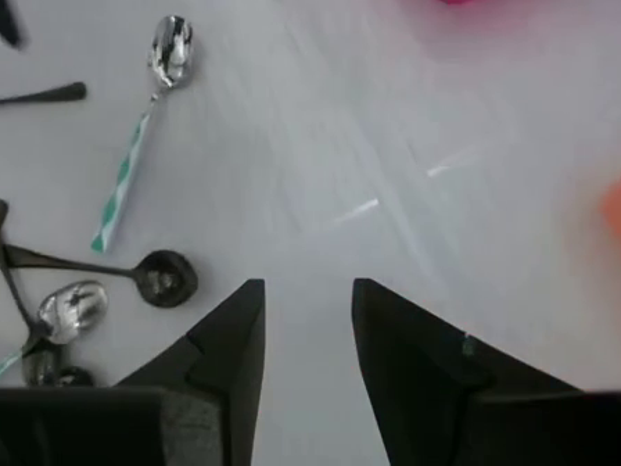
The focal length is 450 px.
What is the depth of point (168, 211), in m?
0.361
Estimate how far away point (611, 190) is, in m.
0.289
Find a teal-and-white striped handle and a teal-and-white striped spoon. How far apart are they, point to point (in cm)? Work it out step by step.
Teal-and-white striped handle: pixel (115, 203), depth ≈ 36.7 cm
Teal-and-white striped spoon: pixel (171, 56), depth ≈ 37.4 cm
Offset in the image plane ≈ 13.1 cm
Depth offset = 37.4 − 36.7 = 0.7 cm
Straight-line distance = √(offset in the image plane² + depth offset²) = √(13.1² + 0.7²) = 13.1 cm
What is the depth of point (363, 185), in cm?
33.0
